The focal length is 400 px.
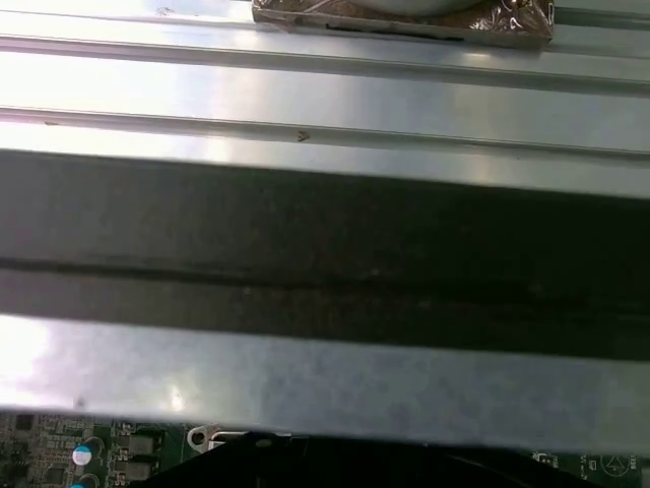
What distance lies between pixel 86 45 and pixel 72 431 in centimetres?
19.2

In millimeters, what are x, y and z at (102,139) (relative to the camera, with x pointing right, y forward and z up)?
(-116, 209, 57)

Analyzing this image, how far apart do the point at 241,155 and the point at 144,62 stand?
0.239 feet

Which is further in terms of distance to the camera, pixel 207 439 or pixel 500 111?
pixel 500 111

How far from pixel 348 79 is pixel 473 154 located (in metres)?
0.077

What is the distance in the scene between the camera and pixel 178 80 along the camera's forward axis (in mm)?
211

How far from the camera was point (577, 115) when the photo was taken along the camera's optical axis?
0.700 ft

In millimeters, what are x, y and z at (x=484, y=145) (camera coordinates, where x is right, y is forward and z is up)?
(86, 214, 55)

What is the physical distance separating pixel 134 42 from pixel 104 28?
1.9 cm

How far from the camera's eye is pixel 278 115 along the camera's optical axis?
8.27 inches

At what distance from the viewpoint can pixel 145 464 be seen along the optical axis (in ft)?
0.541

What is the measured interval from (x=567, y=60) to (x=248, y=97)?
17.4 centimetres

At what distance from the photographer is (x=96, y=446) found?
16.7 centimetres

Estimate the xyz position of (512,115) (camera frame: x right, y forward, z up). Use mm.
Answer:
(101, 212, 71)

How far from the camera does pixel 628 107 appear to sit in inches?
8.47

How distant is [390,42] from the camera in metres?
0.216

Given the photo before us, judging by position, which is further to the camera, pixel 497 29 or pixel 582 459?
pixel 497 29

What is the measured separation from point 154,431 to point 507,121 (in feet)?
0.742

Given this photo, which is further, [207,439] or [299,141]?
[299,141]

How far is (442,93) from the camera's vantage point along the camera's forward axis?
0.213 m

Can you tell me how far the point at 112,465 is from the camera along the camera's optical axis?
16.8cm
